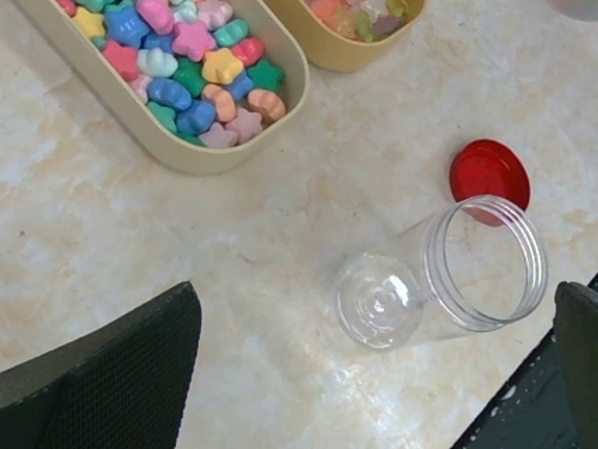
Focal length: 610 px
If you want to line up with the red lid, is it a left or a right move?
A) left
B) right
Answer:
B
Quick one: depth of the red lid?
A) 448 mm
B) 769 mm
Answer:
A
